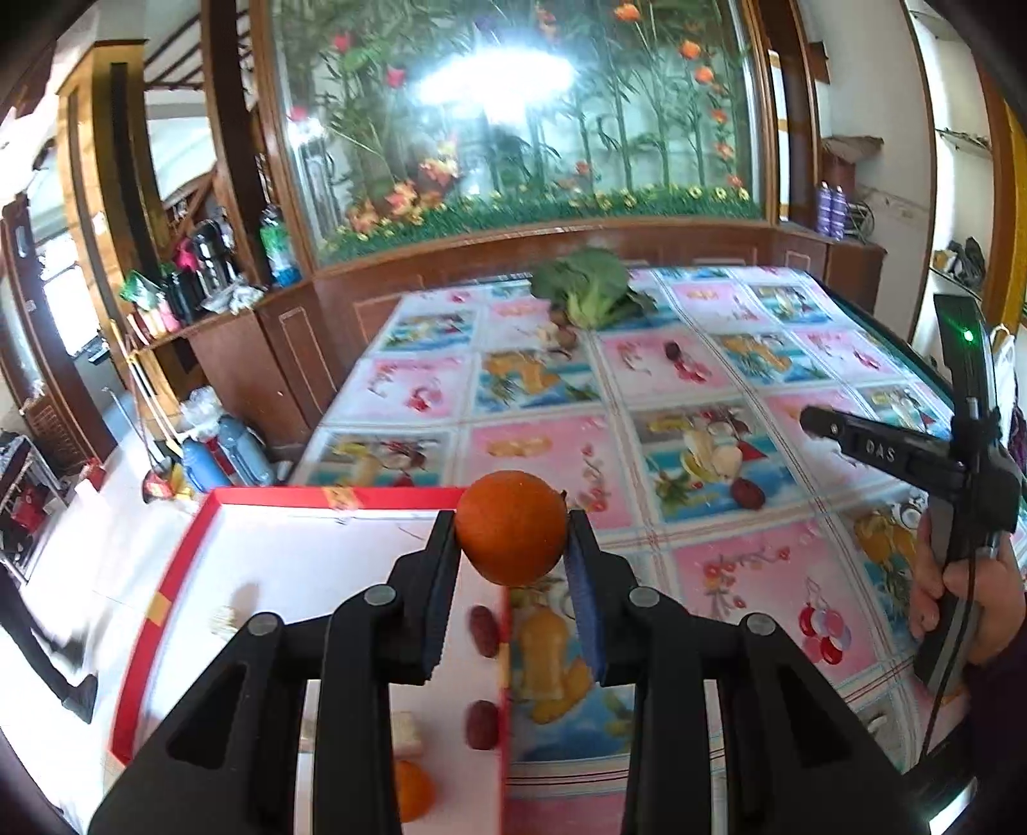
* **the round orange fruit at (511,520) width:** 30 mm
* **the round orange fruit at (511,520) camera depth:** 99 mm
